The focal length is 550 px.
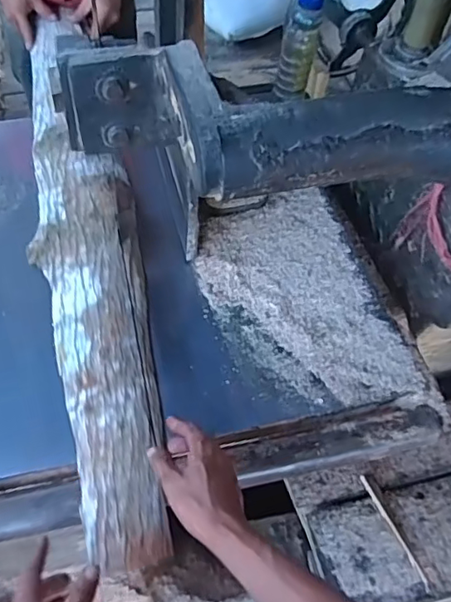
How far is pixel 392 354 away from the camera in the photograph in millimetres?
757

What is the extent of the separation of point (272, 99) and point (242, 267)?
1.375 ft

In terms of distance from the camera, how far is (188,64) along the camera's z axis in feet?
1.34

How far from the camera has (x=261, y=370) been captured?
729mm

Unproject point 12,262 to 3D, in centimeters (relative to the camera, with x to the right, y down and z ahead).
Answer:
(-31.6, -5.7, 79.0)

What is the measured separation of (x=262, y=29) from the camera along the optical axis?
7.876 ft

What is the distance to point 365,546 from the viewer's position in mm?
848

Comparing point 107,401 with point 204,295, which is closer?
point 107,401

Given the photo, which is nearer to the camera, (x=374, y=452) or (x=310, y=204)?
(x=374, y=452)

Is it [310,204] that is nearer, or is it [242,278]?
[242,278]

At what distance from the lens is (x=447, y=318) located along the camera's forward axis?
84.6cm

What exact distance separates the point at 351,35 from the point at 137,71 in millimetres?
798

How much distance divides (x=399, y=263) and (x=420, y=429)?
0.997 feet

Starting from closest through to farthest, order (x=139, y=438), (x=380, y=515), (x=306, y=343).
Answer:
(x=139, y=438)
(x=306, y=343)
(x=380, y=515)

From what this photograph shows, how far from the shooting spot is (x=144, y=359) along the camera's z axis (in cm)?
71.4

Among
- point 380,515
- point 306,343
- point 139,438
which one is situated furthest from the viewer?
point 380,515

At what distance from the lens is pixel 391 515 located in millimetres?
870

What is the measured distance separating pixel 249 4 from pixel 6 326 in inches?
85.80

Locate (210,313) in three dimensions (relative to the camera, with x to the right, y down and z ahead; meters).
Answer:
(-0.022, 0.017, 0.769)

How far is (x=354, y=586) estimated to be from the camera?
0.82 m

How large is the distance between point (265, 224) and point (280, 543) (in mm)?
957

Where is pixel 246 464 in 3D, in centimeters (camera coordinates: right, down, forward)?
(2.3, 19.2, 66.8)

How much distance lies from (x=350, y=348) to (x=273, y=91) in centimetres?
55.2
